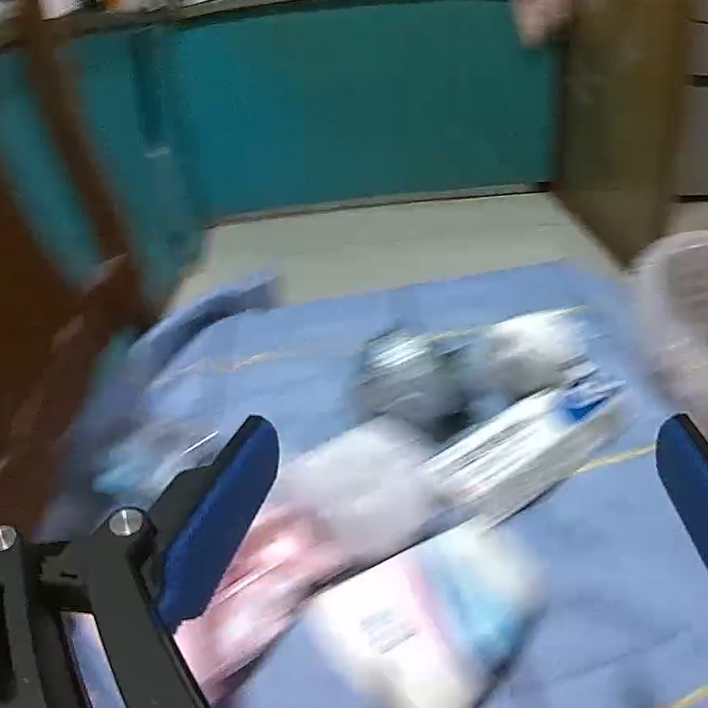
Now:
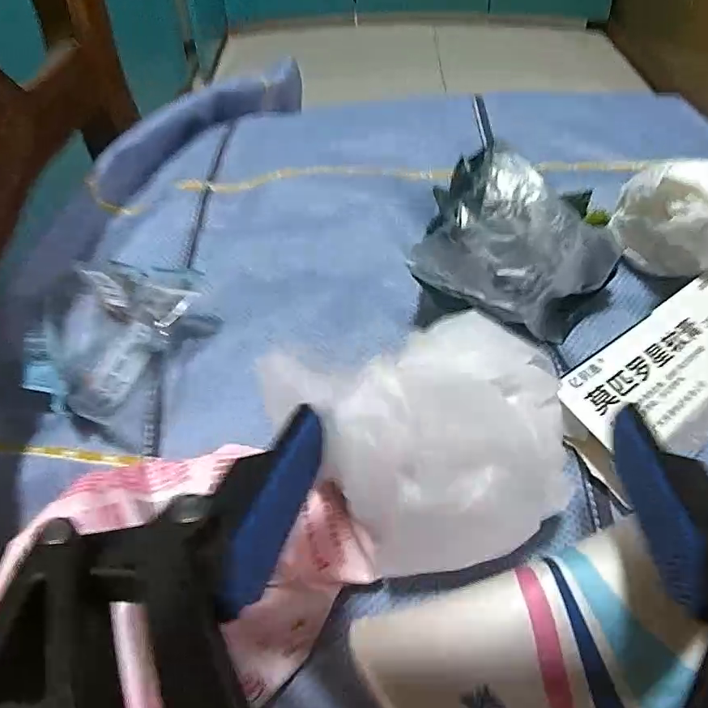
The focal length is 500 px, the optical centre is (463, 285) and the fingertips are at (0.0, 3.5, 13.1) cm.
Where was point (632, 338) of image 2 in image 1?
[481, 432]
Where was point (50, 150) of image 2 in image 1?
[108, 337]
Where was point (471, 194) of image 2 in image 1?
[368, 362]
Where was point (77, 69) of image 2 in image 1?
[122, 278]
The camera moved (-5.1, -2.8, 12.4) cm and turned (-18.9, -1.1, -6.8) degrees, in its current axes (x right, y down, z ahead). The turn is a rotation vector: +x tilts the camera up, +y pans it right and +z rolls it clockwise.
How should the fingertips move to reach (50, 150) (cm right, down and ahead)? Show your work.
In image 1: (108, 337)
Lens distortion: too large to triangulate
Depth by eye ≈ 17.6 cm
Right of the camera ≈ -20.4 cm
Down from the camera ≈ -6.7 cm
Offset = (right, down, depth) - fingertips = (-20.4, -6.7, 17.6) - (0.0, 3.5, 13.1) = (-20.4, -10.2, 4.5) cm
Between the fingers? no
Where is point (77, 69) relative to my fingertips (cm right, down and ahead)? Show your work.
In image 1: (122, 278)
Lens distortion: too large to triangulate
Depth by eye ≈ 19.3 cm
Right of the camera ≈ -21.3 cm
Down from the camera ≈ -11.9 cm
Offset = (right, down, depth) - fingertips = (-21.3, -11.9, 19.3) - (0.0, 3.5, 13.1) = (-21.3, -15.4, 6.2) cm
Between the fingers? no
